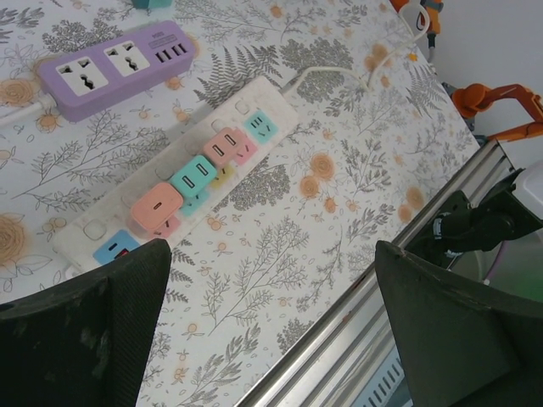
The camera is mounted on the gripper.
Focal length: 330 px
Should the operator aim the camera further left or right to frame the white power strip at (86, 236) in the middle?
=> left
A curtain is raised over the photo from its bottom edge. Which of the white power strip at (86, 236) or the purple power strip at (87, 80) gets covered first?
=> the white power strip
